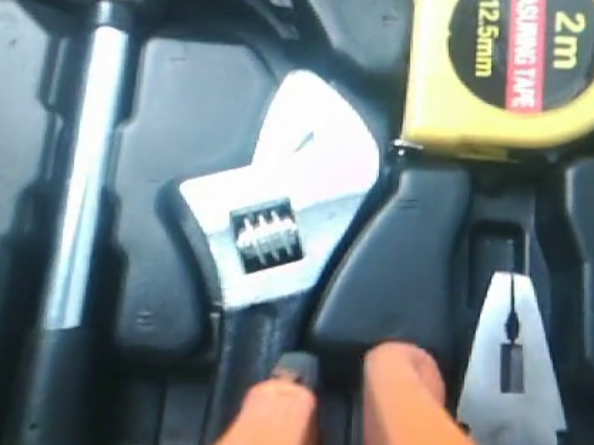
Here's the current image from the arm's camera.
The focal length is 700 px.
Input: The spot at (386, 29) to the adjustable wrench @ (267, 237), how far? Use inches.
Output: Around 2.4in.
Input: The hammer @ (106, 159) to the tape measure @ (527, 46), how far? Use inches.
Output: Around 4.2in.
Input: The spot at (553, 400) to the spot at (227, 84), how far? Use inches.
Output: Around 4.3in.
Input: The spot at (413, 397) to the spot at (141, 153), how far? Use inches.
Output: Around 4.1in.
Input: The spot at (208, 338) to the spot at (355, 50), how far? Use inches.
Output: Around 3.1in.
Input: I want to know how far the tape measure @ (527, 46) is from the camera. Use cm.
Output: I'd estimate 16.8cm.
